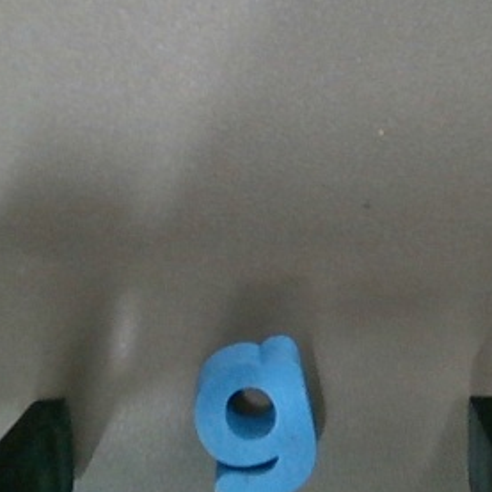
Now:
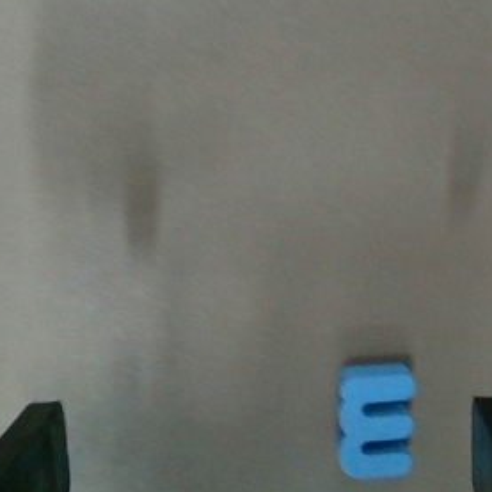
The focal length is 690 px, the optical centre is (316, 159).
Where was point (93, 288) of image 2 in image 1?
out of view
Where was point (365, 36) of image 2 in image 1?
[480, 294]
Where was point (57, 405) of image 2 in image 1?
on the gripper
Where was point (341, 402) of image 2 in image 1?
out of view
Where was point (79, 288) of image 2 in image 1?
out of view
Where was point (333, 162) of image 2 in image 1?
[389, 436]
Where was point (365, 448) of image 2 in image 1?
out of view
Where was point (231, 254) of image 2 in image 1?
out of view
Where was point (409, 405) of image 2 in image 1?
out of view
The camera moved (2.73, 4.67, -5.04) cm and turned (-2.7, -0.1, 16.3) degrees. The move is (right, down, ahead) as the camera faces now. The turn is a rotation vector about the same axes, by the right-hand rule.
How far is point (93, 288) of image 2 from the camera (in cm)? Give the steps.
Match in image 1: out of view, so can't triangulate
Depth by eye ≈ 20.5 cm
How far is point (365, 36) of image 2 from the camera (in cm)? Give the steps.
Match in image 1: (480, 294)
Lens distortion: small
Without the rotation = (480, 294) rotated by (2.7, 0.1, -16.3) degrees = (507, 210)
Parallax in y = 210 - 36 = 174 px
Pixels from centre = 210 - 159 = 51 px
Depth = (focal length * move down - pixels from centre * move ahead) / parallax = (690 * 4.67 - 51 * (-5.04)) / 174 = (3222.3 - (-257.04)) / 174 = 3479.34 / 174 = 20.0 cm
